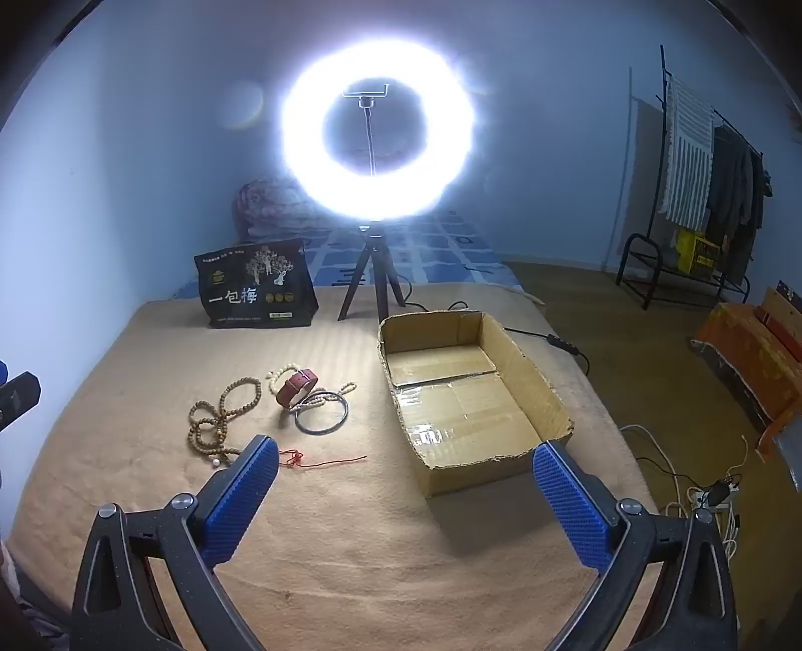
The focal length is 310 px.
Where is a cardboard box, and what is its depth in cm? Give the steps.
Location: (474, 405)
Edge pixels: (397, 412), (539, 370)
Span in the image = √((539 - 397)² + (412 - 370)²) = 148 px
True span ≈ 18.5 cm
Depth = focal length × true span / span in the image = 310 × 18.5 / 148 = 38.8 cm
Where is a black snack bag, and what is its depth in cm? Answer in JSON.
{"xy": [251, 286], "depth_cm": 52.2}
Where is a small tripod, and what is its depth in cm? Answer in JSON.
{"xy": [377, 252], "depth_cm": 47.9}
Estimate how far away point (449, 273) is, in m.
0.782
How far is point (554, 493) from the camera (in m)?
0.087
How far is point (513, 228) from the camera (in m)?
1.684
